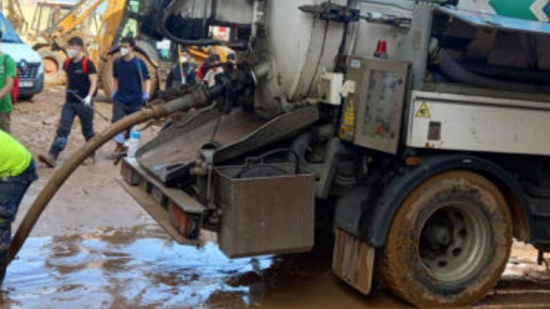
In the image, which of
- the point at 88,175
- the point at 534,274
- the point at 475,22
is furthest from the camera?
the point at 88,175

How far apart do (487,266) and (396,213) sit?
831mm

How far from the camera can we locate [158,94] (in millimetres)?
6360

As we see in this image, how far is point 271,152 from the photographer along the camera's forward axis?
5.26m

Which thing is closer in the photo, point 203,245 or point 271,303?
point 271,303

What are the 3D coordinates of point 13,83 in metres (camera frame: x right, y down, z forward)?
(-2.70, -0.75, 8.25)

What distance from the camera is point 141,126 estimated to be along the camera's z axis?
807cm

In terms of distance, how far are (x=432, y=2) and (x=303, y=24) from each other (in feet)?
3.06

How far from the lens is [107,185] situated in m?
9.56

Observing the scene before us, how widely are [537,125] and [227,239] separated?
2.29 meters

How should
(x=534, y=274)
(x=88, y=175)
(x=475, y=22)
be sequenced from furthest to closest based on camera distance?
(x=88, y=175) > (x=534, y=274) > (x=475, y=22)

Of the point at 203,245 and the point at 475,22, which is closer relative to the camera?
the point at 475,22

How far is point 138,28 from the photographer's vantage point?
6.05m

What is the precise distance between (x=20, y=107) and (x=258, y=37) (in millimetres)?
11072

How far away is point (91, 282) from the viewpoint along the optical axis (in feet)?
18.1

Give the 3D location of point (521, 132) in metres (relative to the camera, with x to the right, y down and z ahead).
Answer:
(1.72, -0.15, 5.19)

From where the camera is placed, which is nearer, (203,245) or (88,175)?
(203,245)

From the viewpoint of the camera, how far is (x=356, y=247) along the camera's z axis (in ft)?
16.8

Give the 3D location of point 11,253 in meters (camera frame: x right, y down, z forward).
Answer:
(-1.71, 0.65, 5.25)

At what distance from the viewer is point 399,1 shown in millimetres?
5426

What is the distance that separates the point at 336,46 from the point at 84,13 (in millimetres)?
16413

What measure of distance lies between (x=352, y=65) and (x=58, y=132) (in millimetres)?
6067

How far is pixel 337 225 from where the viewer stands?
5.29 metres
